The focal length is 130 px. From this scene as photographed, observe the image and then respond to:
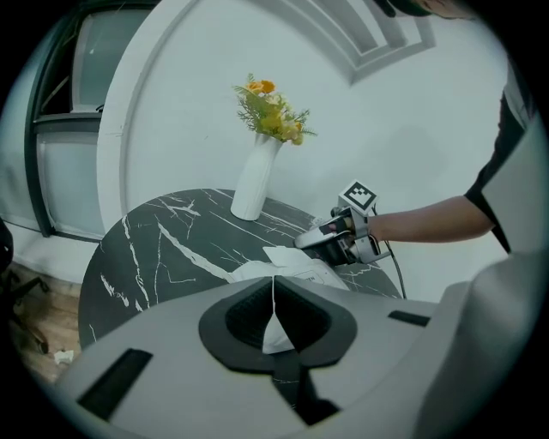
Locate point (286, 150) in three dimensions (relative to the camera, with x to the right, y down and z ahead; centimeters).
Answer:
(6.1, -33.8, 61.1)

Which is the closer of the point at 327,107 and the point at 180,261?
the point at 180,261

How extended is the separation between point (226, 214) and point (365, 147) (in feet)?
2.378

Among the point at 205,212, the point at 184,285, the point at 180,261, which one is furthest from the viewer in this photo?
the point at 205,212

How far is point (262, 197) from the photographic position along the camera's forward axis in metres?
0.366

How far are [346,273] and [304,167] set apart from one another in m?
0.606

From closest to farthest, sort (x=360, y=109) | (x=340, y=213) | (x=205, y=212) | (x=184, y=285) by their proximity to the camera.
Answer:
1. (x=184, y=285)
2. (x=340, y=213)
3. (x=205, y=212)
4. (x=360, y=109)

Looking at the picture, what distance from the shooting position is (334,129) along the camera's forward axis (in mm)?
672

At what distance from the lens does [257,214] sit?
39.3 centimetres

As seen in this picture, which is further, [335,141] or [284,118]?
[335,141]

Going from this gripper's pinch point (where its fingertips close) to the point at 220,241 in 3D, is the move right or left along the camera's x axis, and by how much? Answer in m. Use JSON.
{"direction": "left", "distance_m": 0.120}

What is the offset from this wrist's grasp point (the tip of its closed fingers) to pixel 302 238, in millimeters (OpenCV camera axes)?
(48, -10, 142)

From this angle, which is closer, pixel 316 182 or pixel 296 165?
pixel 296 165

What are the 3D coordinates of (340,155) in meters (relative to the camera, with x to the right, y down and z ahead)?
(0.382, -0.352, 0.651)

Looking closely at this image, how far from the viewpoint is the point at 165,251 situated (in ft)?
0.572

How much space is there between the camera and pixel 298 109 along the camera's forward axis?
519 millimetres

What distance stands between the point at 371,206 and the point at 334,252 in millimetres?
122

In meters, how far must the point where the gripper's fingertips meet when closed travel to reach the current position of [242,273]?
0.073

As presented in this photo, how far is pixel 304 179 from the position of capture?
0.762 meters

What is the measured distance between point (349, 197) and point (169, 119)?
614 mm

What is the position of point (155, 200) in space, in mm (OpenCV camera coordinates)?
(-320, -46, 276)

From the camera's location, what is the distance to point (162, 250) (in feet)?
0.564

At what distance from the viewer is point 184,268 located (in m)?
0.166

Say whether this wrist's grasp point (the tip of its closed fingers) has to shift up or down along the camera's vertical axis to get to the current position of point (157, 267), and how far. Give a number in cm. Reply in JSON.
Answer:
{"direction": "down", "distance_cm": 2.1}

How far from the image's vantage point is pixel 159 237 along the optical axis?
191 mm

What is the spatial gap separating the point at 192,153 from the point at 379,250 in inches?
25.44
